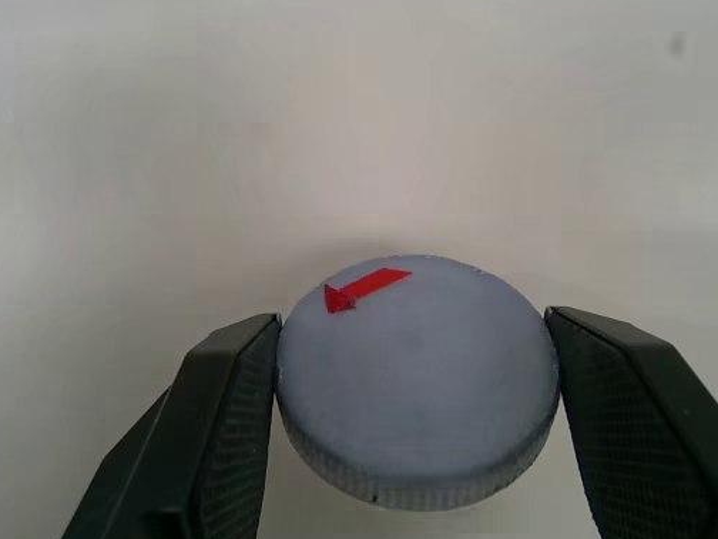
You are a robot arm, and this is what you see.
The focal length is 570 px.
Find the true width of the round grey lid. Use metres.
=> 0.045
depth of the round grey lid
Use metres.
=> 0.086
